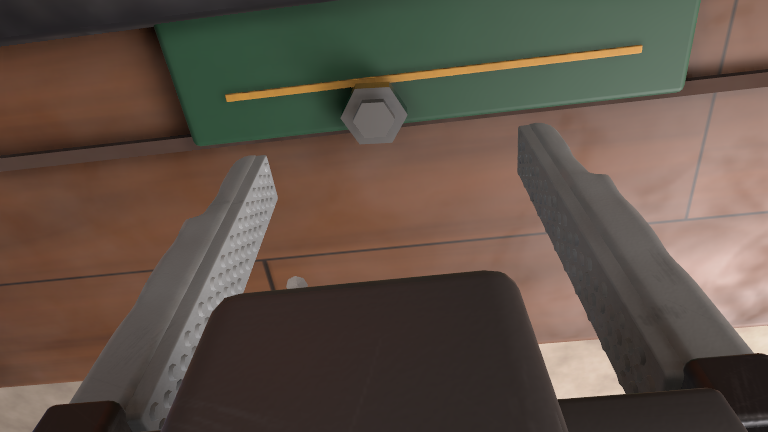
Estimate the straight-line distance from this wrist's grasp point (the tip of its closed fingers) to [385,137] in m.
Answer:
0.036

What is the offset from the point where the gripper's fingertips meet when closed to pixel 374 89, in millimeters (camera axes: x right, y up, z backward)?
(-7, 30, -23)

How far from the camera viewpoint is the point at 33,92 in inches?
8.20

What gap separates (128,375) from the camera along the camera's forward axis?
8.8cm

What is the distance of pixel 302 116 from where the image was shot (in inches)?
8.06

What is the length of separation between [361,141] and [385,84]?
0.079 ft

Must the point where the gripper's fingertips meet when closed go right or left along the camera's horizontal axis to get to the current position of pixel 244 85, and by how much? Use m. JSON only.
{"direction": "left", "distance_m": 0.057}

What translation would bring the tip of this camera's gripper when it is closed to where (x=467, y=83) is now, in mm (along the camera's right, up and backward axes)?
(30, 34, -30)

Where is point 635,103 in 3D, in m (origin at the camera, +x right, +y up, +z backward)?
(0.104, 0.047, -0.210)

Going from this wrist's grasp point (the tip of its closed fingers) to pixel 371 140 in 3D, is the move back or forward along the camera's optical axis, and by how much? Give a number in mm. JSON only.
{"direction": "forward", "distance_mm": 34}

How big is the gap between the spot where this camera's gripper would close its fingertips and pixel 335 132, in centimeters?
5.4

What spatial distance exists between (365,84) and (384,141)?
0.023 meters

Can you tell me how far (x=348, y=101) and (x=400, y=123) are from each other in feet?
0.071

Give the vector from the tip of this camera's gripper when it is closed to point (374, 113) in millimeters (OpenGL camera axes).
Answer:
(-7, 21, -24)

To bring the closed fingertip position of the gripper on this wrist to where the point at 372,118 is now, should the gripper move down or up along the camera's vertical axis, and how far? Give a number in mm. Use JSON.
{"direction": "up", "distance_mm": 20}

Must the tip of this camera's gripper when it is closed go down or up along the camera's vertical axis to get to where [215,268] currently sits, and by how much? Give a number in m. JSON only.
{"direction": "down", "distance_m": 0.029}

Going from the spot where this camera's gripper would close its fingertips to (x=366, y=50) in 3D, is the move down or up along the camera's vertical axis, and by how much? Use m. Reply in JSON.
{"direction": "up", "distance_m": 0.045}

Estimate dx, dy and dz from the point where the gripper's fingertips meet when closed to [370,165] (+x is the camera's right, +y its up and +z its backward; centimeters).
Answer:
(-0.9, 0.5, -5.7)

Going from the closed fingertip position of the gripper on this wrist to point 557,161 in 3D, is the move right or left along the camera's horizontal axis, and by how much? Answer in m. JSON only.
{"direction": "right", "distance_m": 0.043}

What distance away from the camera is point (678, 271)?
9.3 centimetres
